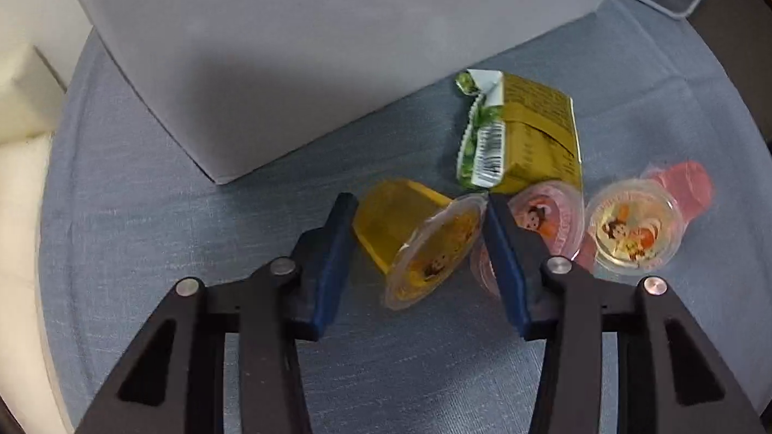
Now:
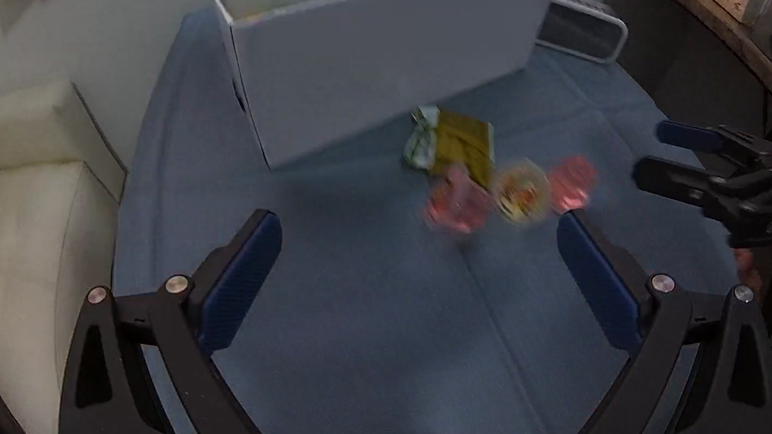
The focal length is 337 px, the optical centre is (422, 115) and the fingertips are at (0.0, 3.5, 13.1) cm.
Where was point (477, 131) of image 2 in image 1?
[559, 112]
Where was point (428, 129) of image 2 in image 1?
[489, 113]
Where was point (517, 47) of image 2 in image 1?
out of view
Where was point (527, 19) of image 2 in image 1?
out of view
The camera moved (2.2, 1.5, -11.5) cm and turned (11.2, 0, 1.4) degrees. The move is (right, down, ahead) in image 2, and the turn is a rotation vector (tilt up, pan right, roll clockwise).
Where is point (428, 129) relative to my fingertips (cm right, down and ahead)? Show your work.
Same point in image 1: (489, 113)
Lens distortion: small
Corrected for the turn = (489, 113) rotated by (-11.2, 0, -1.4) degrees = (491, 178)
Shift in x = 491 - 428 = 63 px
Pixels from centre = 491 - 422 = 69 px
Depth = (focal length · move right - pixels from centre · move ahead) / shift = (337 · 2.2 - 69 · (-11.5)) / 63 = (741.4 - (-793.5)) / 63 = 1534.9 / 63 = 24.4 cm
Right of the camera = (x - centre x) · depth / focal length = (428 - 422) · 24.4 / 337 = 0.4 cm
Down from the camera = (y - centre y) · depth / focal length = (129 - 115) · 24.4 / 337 = 1.0 cm
From the fingertips = (right, down, depth) - fingertips = (0.4, 1.0, 24.4) - (0.0, 3.5, 13.1) = (0.4, -2.5, 11.3) cm
Would closing now pinch that exact spot? no
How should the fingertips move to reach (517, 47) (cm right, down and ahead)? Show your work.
Same point in image 1: out of view, so can't triangulate
Depth by eye ≈ 32.3 cm
Right of the camera ≈ 9.6 cm
Down from the camera ≈ -6.9 cm
From the fingertips = (right, down, depth) - fingertips = (9.6, -6.9, 32.3) - (0.0, 3.5, 13.1) = (9.6, -10.4, 19.2) cm
Would closing now pinch that exact spot? no
